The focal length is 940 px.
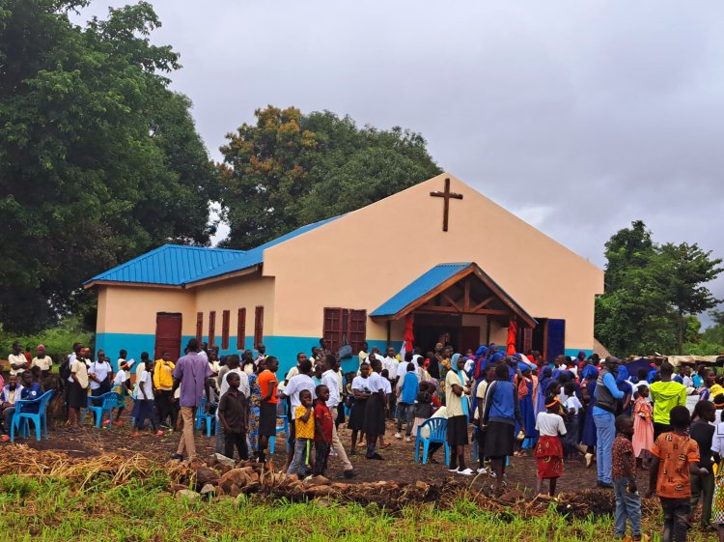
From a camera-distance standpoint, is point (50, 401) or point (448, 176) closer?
point (50, 401)

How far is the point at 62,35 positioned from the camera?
28000 millimetres

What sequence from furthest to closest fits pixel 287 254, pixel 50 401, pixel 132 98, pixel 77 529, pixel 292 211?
pixel 292 211, pixel 132 98, pixel 287 254, pixel 50 401, pixel 77 529

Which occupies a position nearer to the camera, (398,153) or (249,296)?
(249,296)

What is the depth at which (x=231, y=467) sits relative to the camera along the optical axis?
11.5 meters

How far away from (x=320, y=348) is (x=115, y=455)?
12588 mm

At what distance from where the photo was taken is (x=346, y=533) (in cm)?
899

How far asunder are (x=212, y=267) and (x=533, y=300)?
41.4 feet

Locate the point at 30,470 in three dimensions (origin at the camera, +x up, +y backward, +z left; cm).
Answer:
(-234, -1103, 390)

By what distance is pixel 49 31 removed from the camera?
27.8 m

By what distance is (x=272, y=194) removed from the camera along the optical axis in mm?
48688

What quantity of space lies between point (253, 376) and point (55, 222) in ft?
50.6

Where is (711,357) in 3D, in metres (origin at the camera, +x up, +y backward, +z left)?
(-2.63, -28.45, -10.61)

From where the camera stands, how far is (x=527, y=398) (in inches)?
640

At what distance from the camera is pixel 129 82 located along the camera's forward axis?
2883cm

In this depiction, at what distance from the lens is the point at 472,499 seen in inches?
425

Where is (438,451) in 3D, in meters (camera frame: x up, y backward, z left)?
(-3.22, -16.73, -1.37)

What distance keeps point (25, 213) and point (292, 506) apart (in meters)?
20.0

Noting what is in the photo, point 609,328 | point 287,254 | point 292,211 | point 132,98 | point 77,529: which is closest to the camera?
point 77,529

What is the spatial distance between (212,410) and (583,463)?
6.48 m

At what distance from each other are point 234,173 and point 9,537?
4341cm

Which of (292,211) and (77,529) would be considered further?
(292,211)

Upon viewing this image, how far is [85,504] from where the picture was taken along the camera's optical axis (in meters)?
9.79
